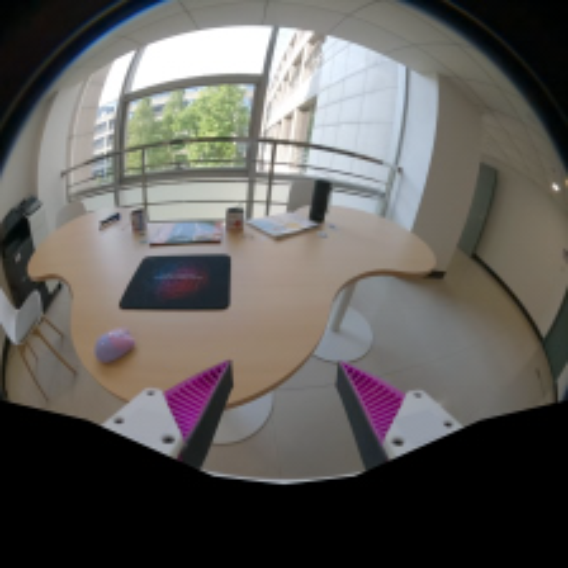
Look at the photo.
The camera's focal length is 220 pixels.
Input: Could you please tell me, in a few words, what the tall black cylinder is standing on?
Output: The wooden table
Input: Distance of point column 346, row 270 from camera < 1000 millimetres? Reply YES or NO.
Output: YES
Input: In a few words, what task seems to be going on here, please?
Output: Possibly moving the mouse onto the mat
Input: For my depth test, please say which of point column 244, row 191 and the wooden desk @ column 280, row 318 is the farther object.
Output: point column 244, row 191
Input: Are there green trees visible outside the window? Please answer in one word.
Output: Yes
